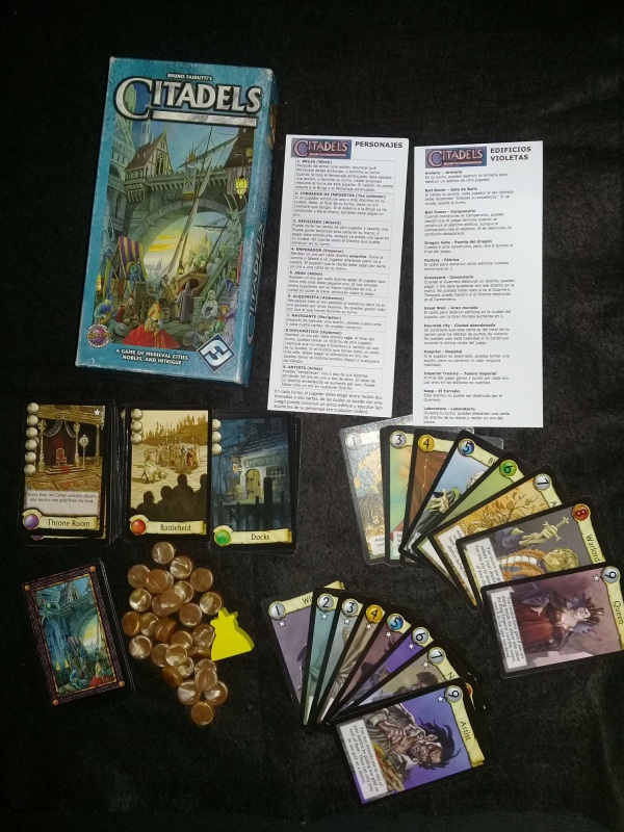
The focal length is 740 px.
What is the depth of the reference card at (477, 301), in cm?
49.8
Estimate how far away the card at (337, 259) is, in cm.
50.3
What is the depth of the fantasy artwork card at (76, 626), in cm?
49.0
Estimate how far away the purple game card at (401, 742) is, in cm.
47.5
